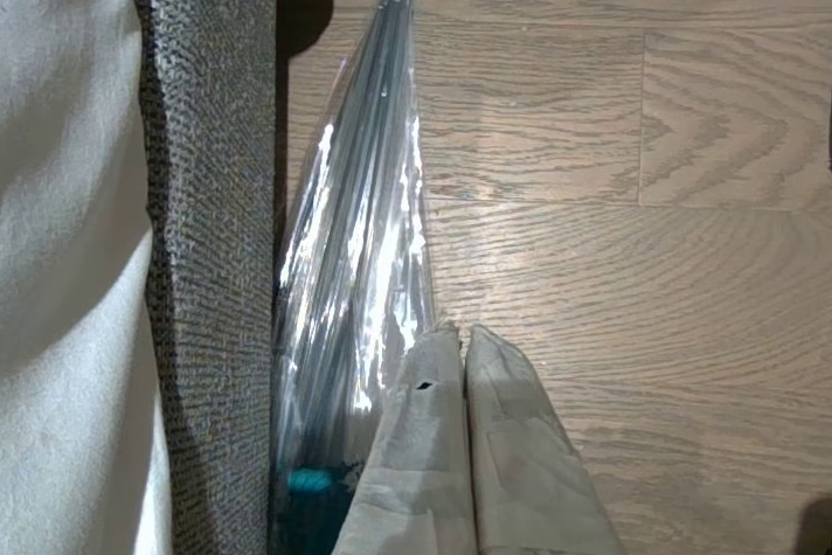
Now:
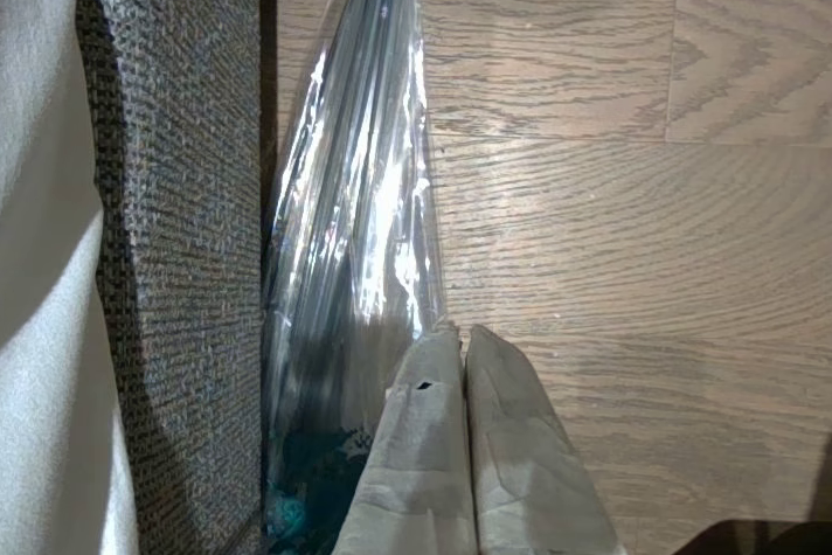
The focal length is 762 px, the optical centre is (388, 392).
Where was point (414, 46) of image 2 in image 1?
[411, 120]
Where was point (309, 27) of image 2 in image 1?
[316, 104]
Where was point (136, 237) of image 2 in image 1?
[175, 259]
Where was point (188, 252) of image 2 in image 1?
[215, 280]
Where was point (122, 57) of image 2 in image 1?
[170, 111]
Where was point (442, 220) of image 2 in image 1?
[437, 275]
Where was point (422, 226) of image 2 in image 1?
[419, 278]
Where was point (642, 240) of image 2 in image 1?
[620, 293]
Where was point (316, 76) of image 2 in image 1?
[323, 146]
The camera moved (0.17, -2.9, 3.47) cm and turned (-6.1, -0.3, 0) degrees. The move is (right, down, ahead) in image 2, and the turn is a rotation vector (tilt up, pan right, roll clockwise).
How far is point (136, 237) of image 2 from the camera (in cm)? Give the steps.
Match in image 1: (175, 259)
Lens distortion: small
Without the rotation = (175, 259) rotated by (6.1, 0.3, 0) degrees = (174, 174)
Shift in y = 174 - 237 = -63 px
Pixels from centre = 174 - 392 = -218 px
Depth = (focal length · move down - pixels from centre · move ahead) / shift = (762 · (-2.9) - (-218) · 3.47) / (-63) = (-2209.8 - (-756.46)) / (-63) = -1453.34 / (-63) = 23.1 cm
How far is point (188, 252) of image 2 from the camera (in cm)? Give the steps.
Match in image 1: (215, 280)
Lens distortion: small
Without the rotation = (215, 280) rotated by (6.1, 0.3, 0) degrees = (215, 196)
Shift in y = 196 - 252 = -56 px
Pixels from centre = 196 - 392 = -196 px
Depth = (focal length · move down - pixels from centre · move ahead) / shift = (762 · (-2.9) - (-196) · 3.47) / (-56) = (-2209.8 - (-680.12)) / (-56) = -1529.68 / (-56) = 27.3 cm
